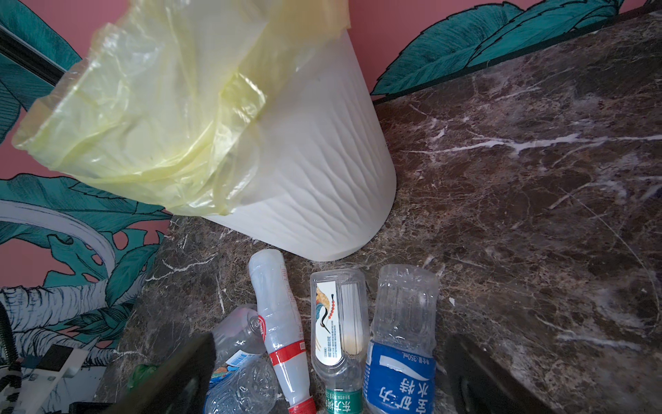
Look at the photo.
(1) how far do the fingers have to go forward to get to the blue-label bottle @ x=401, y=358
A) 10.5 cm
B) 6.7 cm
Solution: B
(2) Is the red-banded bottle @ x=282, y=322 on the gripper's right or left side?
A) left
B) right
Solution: A
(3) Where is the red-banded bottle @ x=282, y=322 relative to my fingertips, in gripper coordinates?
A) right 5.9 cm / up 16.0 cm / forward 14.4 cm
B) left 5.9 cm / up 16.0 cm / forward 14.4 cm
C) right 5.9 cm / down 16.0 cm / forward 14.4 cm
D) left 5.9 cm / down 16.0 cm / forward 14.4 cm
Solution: D
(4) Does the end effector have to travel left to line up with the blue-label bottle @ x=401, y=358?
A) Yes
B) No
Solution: B
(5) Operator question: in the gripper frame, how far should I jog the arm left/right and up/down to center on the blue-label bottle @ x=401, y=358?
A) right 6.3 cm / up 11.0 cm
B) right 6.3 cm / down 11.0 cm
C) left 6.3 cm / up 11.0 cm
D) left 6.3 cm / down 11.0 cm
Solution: B
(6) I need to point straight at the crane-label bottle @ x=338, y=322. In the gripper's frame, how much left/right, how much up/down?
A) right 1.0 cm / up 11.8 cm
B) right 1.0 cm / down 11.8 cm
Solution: B
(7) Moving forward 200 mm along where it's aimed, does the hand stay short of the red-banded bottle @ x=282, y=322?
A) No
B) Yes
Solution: A
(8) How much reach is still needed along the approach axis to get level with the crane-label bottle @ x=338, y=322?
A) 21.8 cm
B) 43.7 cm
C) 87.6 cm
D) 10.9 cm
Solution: D
